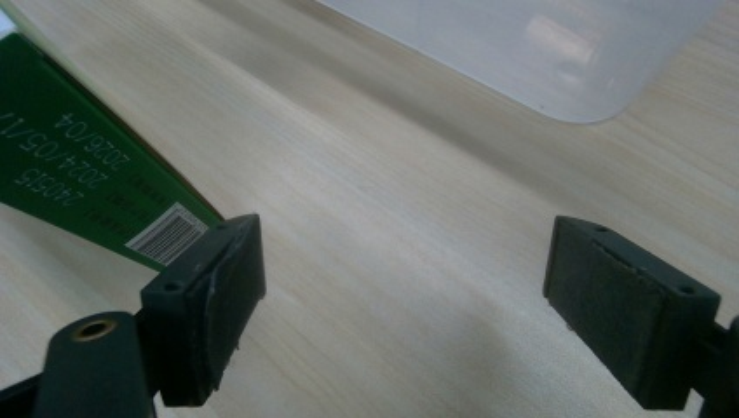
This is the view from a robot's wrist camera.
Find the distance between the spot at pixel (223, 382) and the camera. The depth is 0.12 m.
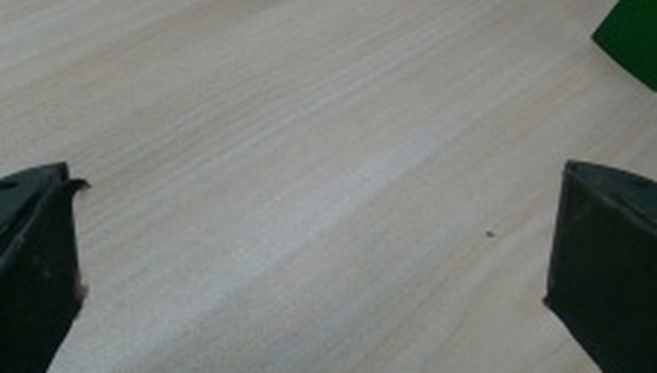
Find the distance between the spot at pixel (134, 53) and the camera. The depth is 0.17 m.
